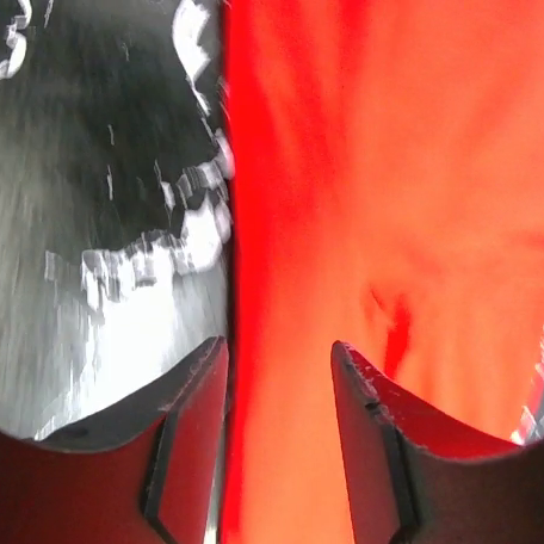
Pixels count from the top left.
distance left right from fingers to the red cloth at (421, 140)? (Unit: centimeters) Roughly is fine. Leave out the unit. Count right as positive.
7
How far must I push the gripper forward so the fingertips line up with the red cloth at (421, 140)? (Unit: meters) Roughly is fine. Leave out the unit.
0.13
